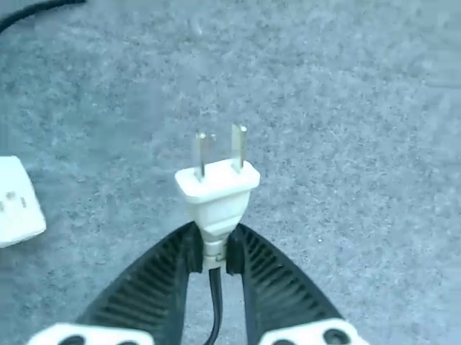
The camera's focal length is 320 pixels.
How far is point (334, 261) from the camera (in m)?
0.228
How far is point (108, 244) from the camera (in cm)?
20.7
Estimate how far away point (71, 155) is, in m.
0.203
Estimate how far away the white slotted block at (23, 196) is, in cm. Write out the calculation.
Actual size ~ 4.3 cm
Edges: (23, 166), (23, 240)
Size in pixels = 240 - 166 = 74 px
Distance from the camera = focal length * actual size / size in pixels = 320 * 4.3 / 74 = 18.6 cm
